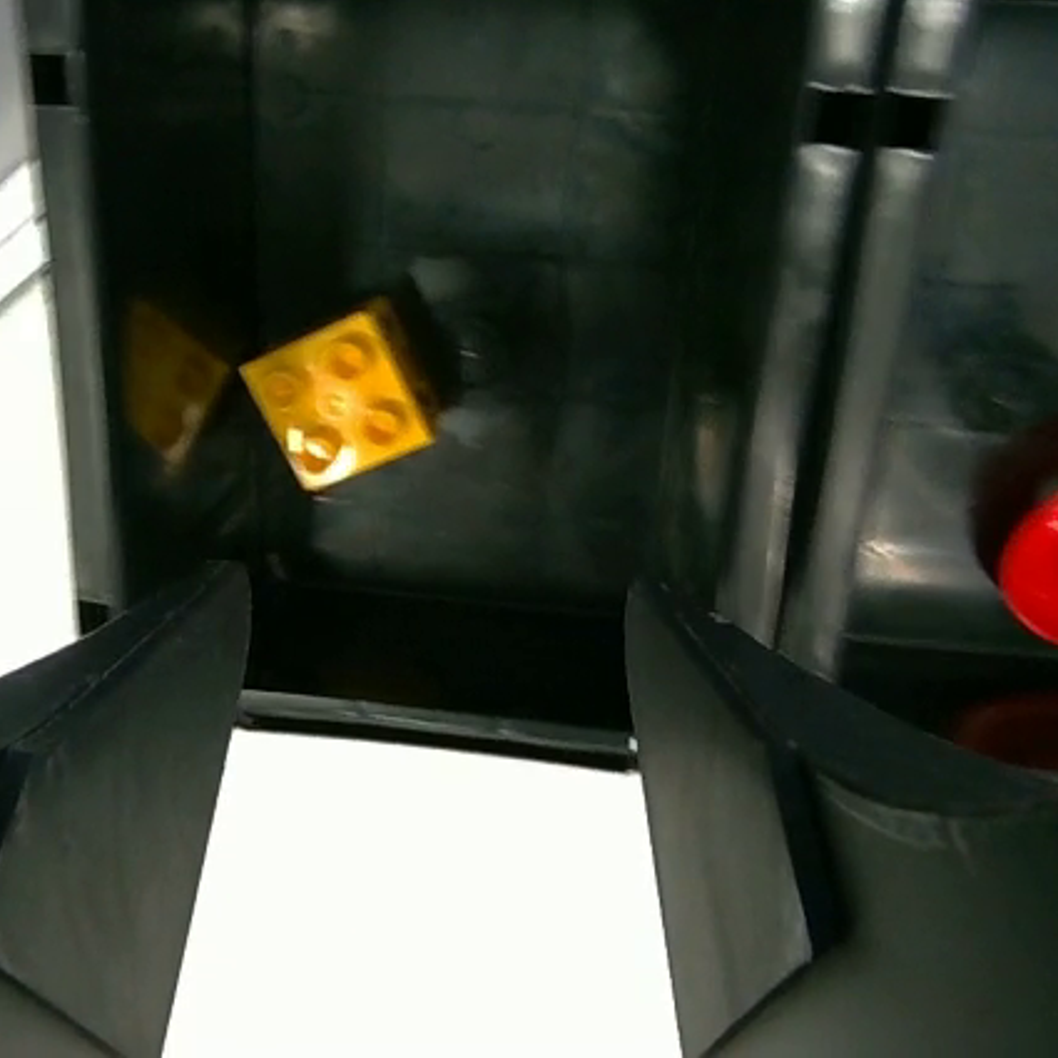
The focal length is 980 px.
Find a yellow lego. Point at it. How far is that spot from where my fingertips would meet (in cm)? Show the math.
Where the fingertips would meet: pixel (429, 586), depth ~ 14.9 cm
Yellow lego: pixel (339, 397), depth ~ 20.7 cm
Ahead = object depth - fingertip depth = 20.7 - 14.9 = 5.8 cm
Right of the fingertips ~ -2.1 cm
Down from the fingertips ~ -3.4 cm
Distance = sqrt(ahead**2 + right**2 + down**2) = sqrt(5.8**2 + (-2.1)**2 + (-3.4)**2) = 7.0 cm
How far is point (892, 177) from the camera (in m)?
0.13
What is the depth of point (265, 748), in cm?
27.1
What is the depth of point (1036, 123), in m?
0.19
